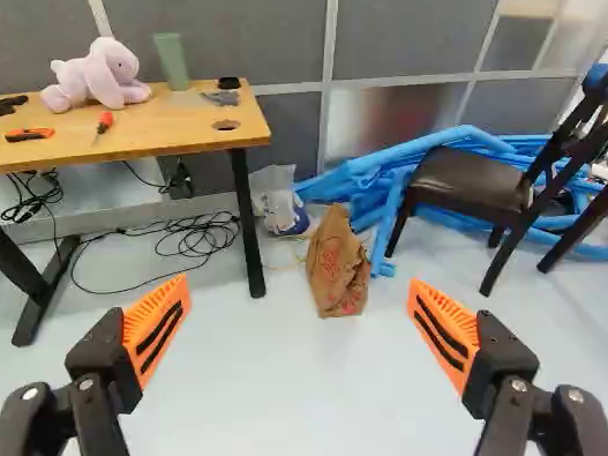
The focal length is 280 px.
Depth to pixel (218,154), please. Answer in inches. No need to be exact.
53 inches or so.
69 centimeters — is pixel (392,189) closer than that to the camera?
No
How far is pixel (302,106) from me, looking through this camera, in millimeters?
It's about 1323 millimeters away.
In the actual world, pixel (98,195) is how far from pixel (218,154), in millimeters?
It's about 616 millimeters.
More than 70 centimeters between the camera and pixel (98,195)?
Yes
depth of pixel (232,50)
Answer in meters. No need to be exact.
Looks like 1.09 meters.
